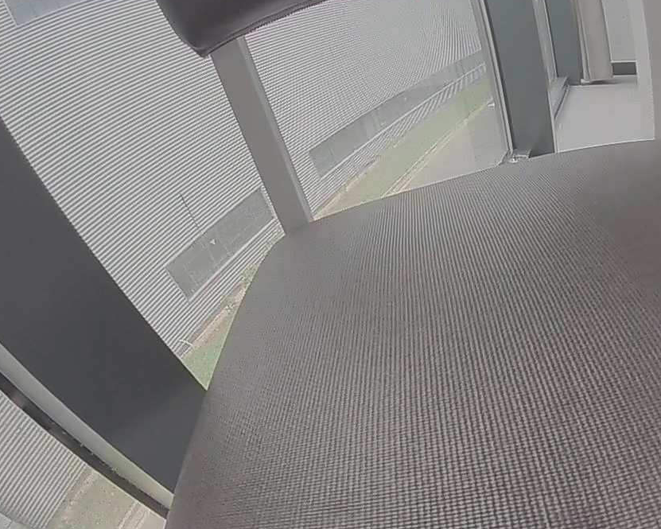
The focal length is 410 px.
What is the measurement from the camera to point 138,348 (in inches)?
8.74

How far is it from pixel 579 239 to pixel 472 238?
5.7cm

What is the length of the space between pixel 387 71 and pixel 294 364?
0.78 meters

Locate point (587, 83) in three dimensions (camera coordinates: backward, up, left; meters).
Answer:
(-2.335, 1.264, -1.534)

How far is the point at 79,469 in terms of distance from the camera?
325 mm

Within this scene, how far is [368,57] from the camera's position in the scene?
0.77 m

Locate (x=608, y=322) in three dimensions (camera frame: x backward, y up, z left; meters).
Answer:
(-0.142, -0.018, -0.110)

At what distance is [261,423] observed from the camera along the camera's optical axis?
16.4 cm

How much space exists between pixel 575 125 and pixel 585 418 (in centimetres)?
201.3

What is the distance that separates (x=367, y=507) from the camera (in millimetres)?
113

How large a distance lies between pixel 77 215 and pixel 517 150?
4.640ft

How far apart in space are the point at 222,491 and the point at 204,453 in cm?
2.7

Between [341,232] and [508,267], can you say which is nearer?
[508,267]

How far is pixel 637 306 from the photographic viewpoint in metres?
0.14

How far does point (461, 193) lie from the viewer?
11.23 inches

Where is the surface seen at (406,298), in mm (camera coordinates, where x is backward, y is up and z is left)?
(-199, -16, -36)

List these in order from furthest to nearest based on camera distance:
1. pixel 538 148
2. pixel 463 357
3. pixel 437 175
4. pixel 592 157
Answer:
pixel 538 148 → pixel 437 175 → pixel 592 157 → pixel 463 357

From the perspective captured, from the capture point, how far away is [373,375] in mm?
162

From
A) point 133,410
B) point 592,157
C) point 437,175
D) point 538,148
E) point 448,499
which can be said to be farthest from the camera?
point 538,148

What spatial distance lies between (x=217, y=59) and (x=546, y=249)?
0.977ft

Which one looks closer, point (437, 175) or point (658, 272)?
point (658, 272)

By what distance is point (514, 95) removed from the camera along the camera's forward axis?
1.34m

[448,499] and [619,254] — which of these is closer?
[448,499]
